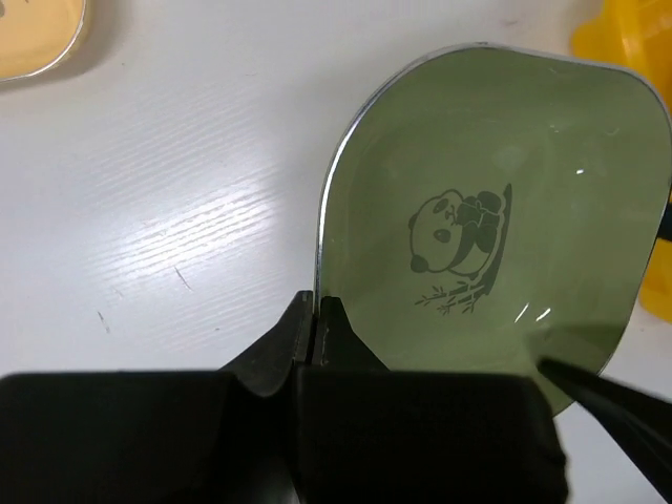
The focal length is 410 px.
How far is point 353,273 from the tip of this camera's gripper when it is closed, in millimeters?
24

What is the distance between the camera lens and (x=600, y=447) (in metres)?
0.348

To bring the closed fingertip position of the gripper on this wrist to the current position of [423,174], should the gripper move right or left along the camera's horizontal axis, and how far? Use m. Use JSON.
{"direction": "right", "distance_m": 0.042}

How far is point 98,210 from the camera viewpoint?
271 mm

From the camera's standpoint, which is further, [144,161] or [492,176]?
[144,161]

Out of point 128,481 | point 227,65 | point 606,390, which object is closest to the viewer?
point 128,481

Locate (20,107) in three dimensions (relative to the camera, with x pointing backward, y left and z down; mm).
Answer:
(-254, 196, -92)

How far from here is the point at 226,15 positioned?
25.2cm

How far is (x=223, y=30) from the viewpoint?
9.99 inches

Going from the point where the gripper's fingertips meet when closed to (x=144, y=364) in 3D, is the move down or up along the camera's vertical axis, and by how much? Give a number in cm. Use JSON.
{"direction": "down", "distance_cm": 6.2}

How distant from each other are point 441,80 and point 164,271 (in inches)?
8.64

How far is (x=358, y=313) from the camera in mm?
171

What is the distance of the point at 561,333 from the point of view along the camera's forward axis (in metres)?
0.189

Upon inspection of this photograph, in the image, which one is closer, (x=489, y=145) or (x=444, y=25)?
(x=489, y=145)

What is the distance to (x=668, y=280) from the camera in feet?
0.873

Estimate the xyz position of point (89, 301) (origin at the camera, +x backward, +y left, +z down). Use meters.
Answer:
(-0.283, 0.171, 0.032)

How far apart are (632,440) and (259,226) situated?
0.227m

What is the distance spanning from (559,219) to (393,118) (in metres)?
0.094

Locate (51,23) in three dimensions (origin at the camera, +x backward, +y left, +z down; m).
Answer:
(-0.244, 0.170, -0.139)

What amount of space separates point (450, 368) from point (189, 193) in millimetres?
195

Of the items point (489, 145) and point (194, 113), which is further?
point (194, 113)

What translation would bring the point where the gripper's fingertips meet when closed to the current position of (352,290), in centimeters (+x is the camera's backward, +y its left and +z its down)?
(-1.8, -1.3, -0.3)

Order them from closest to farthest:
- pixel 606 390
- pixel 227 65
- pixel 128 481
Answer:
1. pixel 128 481
2. pixel 606 390
3. pixel 227 65

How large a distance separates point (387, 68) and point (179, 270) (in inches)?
7.65

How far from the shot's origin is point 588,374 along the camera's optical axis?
16.3 cm

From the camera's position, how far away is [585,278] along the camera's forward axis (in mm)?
187

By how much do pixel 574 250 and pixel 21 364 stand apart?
357 mm
